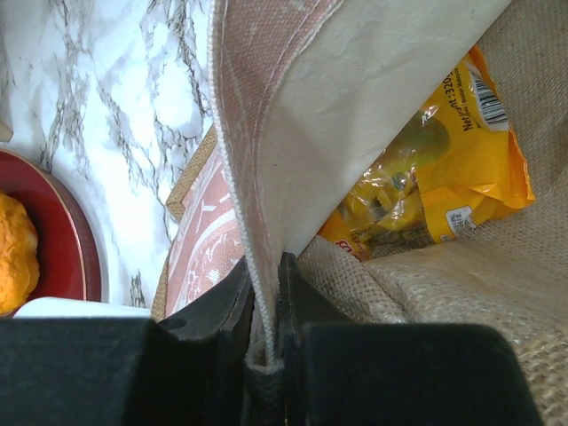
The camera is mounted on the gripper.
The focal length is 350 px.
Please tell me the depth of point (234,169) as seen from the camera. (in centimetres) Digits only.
9.9

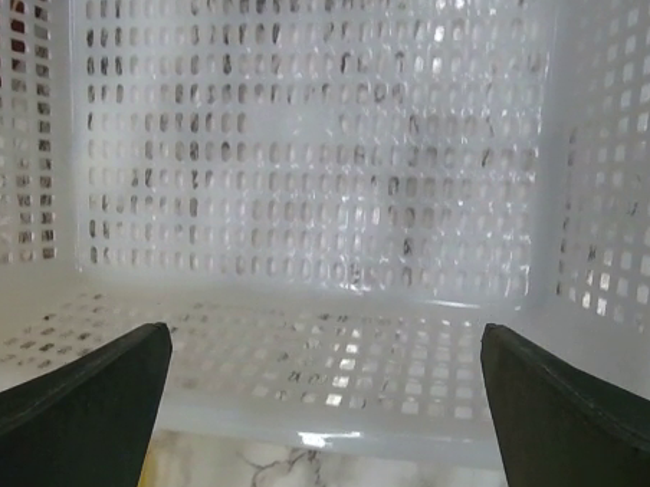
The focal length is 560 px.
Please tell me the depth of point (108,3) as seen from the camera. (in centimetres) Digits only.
33.6

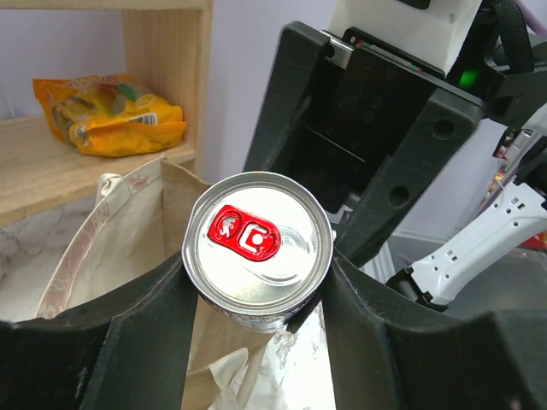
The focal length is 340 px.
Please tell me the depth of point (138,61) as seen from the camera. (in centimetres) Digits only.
53.0

